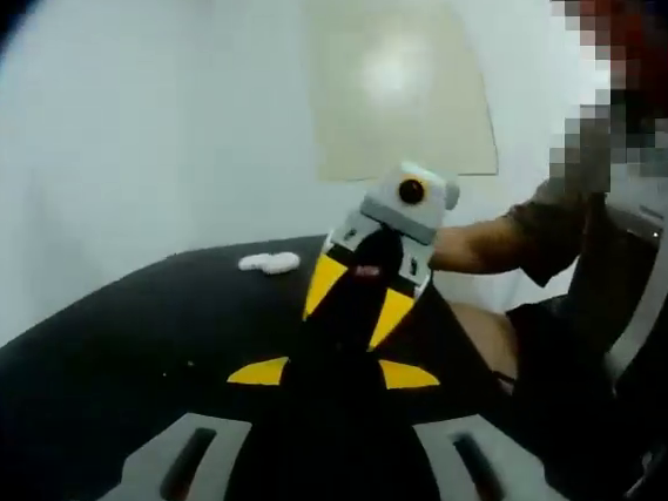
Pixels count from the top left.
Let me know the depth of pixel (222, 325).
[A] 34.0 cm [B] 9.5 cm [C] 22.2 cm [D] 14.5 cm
[C] 22.2 cm
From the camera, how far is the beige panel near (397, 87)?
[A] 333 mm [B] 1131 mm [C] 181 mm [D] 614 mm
[D] 614 mm
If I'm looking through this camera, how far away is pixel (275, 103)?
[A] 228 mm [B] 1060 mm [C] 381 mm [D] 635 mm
[D] 635 mm
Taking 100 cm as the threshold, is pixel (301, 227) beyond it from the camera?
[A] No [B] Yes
[A] No
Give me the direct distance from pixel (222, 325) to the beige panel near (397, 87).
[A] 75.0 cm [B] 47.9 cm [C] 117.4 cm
[A] 75.0 cm
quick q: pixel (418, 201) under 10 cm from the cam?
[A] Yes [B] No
[B] No
